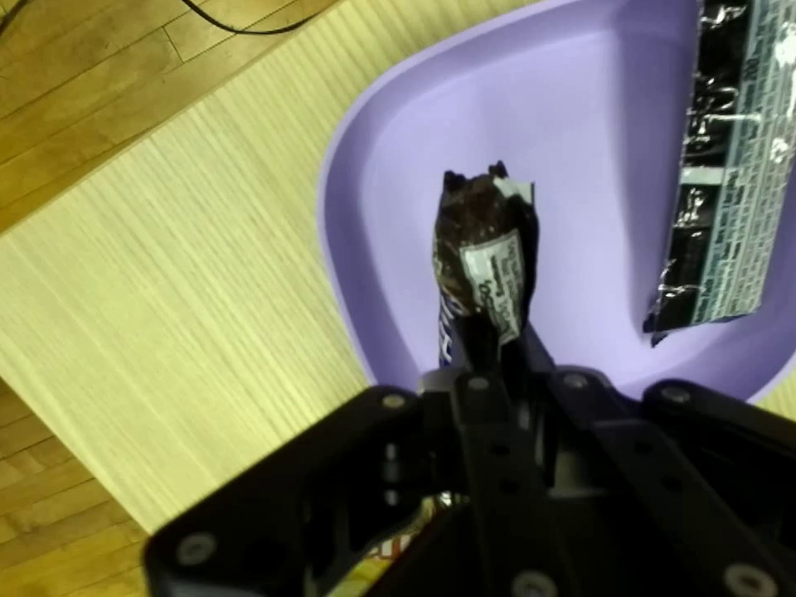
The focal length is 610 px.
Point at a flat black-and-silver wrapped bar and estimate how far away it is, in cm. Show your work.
Position in the image: (742, 182)
Edge pixels: (681, 161), (788, 181)
Size in the image = √((788 − 681)² + (181 − 161)²) = 109 px
Actual size ≈ 3.6 cm
Distance from the camera = focal length × actual size ÷ size in the image = 610 × 3.6 ÷ 109 = 20.1 cm
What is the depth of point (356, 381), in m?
0.289
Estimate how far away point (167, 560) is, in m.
0.081
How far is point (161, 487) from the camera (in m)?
0.316
